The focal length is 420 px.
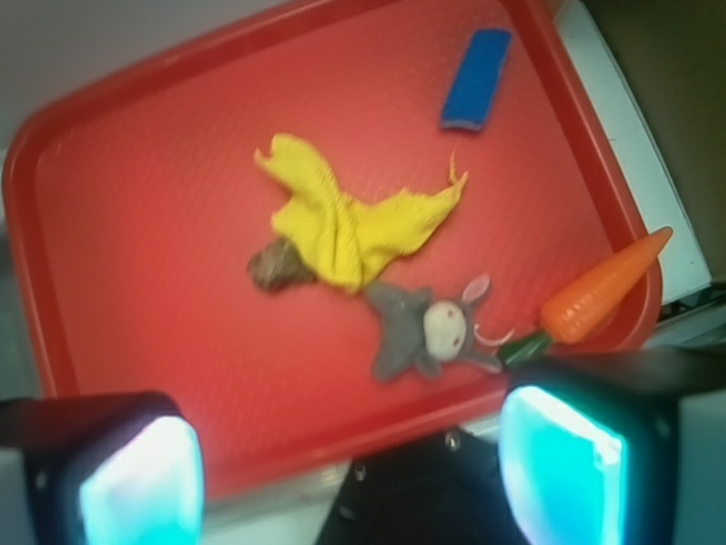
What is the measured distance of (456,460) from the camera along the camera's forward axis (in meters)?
0.245

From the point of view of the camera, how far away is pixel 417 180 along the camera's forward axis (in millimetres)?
282

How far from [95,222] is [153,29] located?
146 millimetres

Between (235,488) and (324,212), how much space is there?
0.189 meters

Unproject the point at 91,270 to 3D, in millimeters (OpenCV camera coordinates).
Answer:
(-202, -1, 300)

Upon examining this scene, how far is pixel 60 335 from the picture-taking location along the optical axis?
29.7 centimetres

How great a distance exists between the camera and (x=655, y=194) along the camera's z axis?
28.0cm

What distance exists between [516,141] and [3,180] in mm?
393

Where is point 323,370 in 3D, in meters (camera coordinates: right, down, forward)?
(-0.026, 0.065, 0.279)

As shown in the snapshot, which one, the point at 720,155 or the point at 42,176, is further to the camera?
the point at 42,176

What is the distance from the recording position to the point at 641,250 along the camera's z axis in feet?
0.816

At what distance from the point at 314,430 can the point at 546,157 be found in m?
0.240

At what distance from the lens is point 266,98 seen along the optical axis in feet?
0.976

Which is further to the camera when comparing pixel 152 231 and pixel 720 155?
pixel 152 231

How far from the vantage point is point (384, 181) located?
0.930 feet

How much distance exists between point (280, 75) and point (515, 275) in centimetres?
21.6

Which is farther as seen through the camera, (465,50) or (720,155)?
(465,50)

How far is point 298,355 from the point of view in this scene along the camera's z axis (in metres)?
0.281

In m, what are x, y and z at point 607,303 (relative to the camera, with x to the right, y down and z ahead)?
(0.148, 0.019, 0.249)

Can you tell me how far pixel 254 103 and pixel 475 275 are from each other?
19.8cm

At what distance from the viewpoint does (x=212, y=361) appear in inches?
11.23
